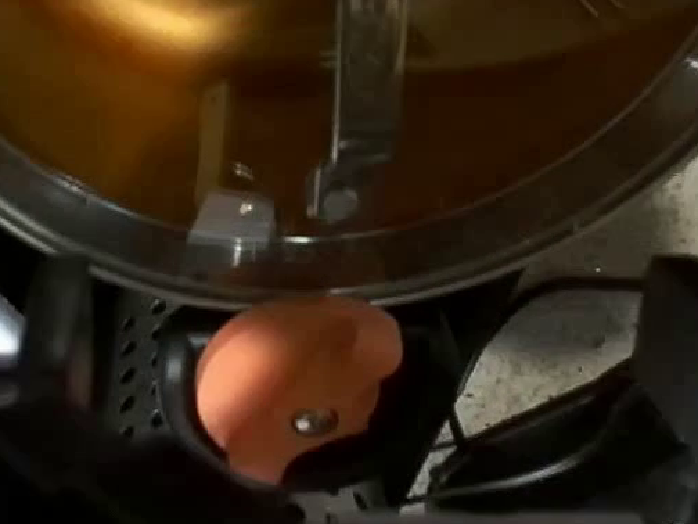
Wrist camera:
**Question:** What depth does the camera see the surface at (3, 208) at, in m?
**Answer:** It's 0.250 m away.

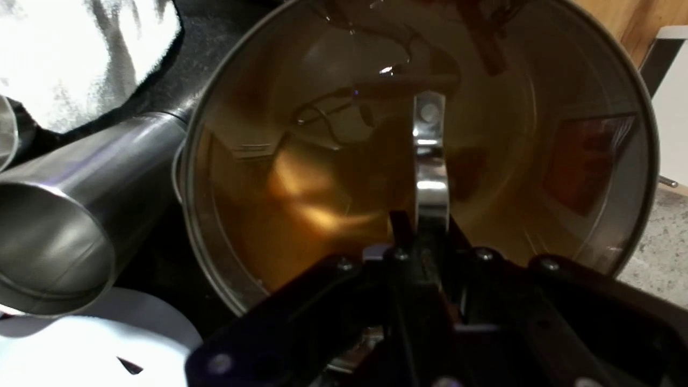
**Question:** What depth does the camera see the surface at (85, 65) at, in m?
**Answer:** It's 0.279 m away.

